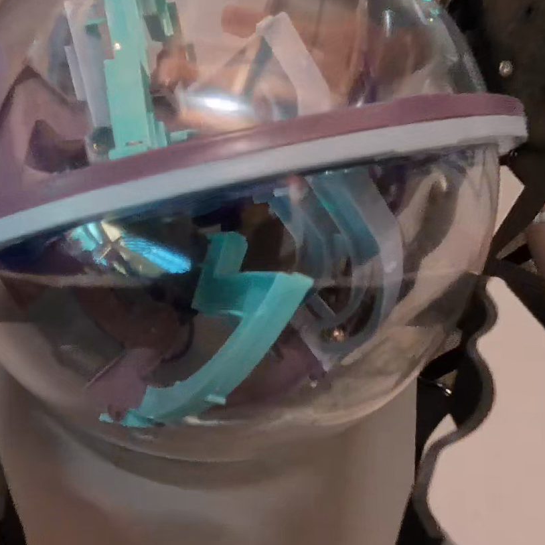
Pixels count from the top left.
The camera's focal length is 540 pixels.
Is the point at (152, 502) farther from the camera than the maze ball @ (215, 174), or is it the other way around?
the point at (152, 502)
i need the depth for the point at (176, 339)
4.0 inches
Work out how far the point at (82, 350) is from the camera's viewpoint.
4.1 inches
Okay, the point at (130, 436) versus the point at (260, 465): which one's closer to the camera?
the point at (130, 436)
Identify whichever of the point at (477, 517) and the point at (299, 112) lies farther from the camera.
the point at (299, 112)
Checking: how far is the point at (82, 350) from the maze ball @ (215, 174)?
1.9 inches
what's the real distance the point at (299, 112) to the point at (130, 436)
3.2 inches
